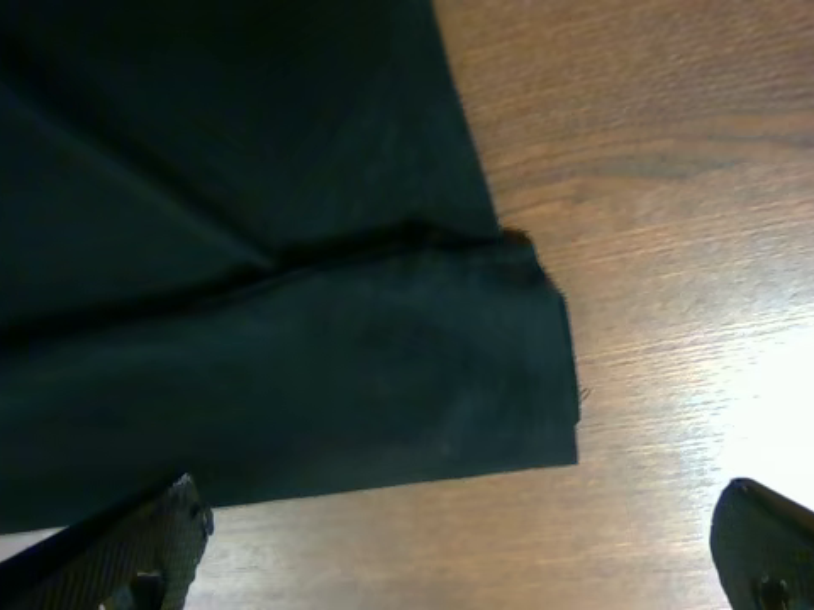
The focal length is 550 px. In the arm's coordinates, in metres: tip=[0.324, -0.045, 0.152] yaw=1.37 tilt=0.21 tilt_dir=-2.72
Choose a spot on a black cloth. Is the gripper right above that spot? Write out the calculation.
Black cloth: pixel (238, 304)
Going straight down, the gripper lands at: (504, 289)
Offset right in the image ≈ -0.130 m
Offset up in the image ≈ -0.011 m
Image right, in the arm's axes = (cos(yaw), sin(yaw)) = (cos(1.37), sin(1.37)) = (0.199, 0.980)
Image up, in the arm's axes = (-sin(yaw), cos(yaw)) = (-0.980, 0.199)
Move = offset right × image right + offset up × image up = -0.130 × (0.199, 0.980) + (-0.011) × (-0.980, 0.199) = (-0.015, -0.130) m
New position = tip + move = (0.324, -0.045) + (-0.015, -0.130) = (0.309, -0.175) m
Length of the move = √((-0.015)² + (-0.130)²) = 0.131 m
Lined up (within 0.02 m)? 0.131 ≥ 0.02, so no
